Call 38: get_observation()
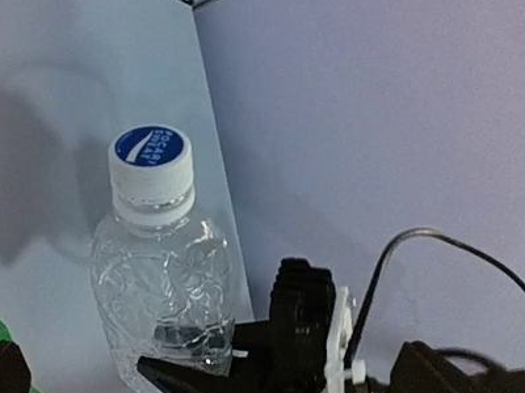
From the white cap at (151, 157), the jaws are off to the right as seen in the photo.
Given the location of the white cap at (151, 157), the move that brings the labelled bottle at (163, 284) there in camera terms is 0.0 in to the left, 2.1 in up and 1.0 in back.
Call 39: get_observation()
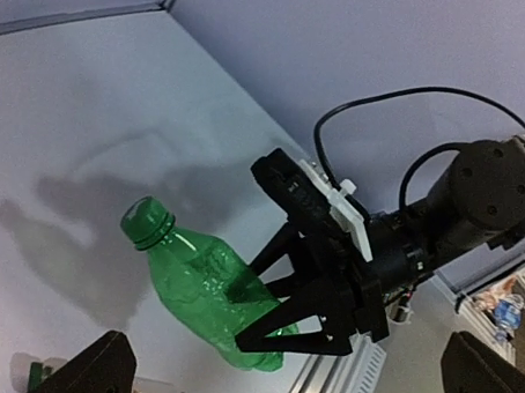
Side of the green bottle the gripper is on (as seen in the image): right
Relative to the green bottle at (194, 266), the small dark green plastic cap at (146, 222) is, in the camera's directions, 1.0 in to the left, 1.1 in up and 0.4 in back.
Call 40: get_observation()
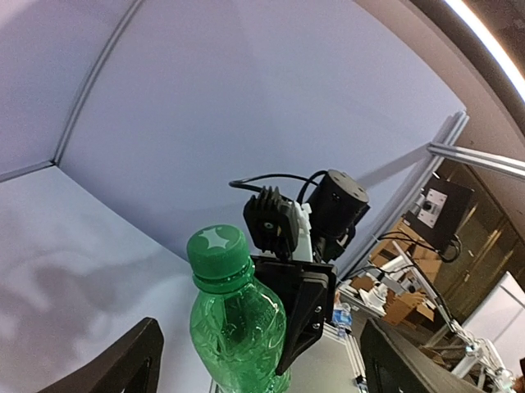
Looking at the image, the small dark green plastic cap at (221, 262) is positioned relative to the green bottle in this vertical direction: up.
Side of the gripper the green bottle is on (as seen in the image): left
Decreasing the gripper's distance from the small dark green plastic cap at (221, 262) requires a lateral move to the left.
